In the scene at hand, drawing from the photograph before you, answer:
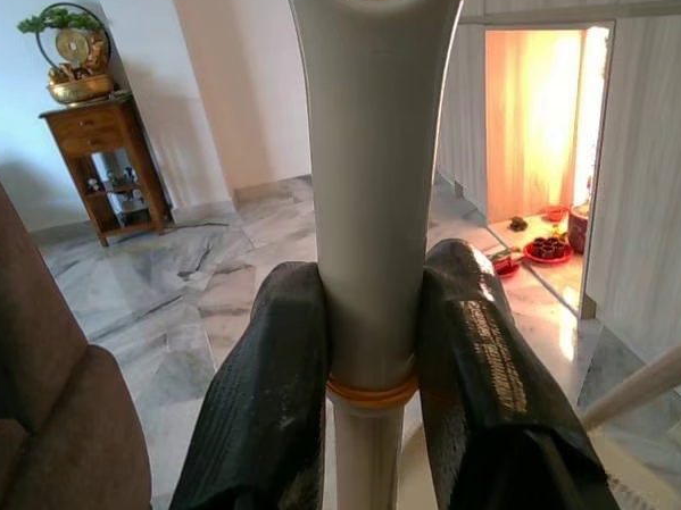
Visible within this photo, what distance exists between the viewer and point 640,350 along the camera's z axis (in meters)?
1.076

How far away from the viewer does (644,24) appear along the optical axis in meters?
0.871

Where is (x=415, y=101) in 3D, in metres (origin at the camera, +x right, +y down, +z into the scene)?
(0.011, -0.023, 0.069)

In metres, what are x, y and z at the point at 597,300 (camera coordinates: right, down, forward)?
(0.653, 0.116, 1.182)

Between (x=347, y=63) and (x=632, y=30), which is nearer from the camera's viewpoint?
(x=347, y=63)

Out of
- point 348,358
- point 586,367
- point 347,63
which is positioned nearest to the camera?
point 347,63

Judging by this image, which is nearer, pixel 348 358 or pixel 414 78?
pixel 414 78

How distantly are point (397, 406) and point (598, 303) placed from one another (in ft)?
4.142

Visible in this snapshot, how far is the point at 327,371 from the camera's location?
0.083 meters

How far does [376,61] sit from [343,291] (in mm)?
40

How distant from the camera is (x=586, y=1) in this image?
1019mm

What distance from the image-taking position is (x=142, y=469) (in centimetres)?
87.9

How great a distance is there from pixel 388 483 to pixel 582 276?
4.123 feet

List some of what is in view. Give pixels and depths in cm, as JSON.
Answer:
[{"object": "upright broom handle", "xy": [364, 211], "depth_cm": 7.8}]

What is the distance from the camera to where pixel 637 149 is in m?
0.947

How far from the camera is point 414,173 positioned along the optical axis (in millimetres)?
76

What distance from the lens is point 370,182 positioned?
74mm

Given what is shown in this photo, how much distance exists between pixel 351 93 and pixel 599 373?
1227mm
